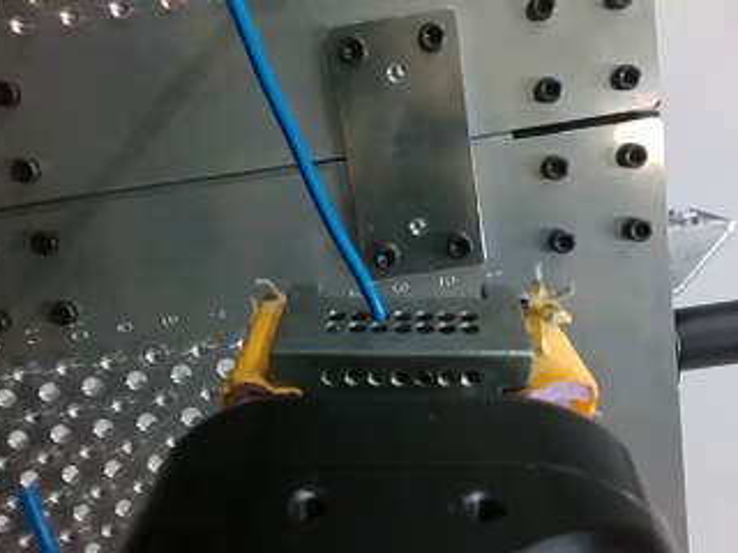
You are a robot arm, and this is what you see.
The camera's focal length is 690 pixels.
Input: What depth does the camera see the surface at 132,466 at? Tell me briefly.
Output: It's about 32.3 centimetres away.
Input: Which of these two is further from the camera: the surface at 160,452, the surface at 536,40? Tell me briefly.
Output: The surface at 160,452 is deeper.
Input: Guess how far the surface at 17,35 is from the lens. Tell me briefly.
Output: Looks like 28.5 centimetres.
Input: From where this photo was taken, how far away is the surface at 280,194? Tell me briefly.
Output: Around 29.1 centimetres.
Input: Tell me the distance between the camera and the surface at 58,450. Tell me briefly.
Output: Estimated at 32.3 centimetres.
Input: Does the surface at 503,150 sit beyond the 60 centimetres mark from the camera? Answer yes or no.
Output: no
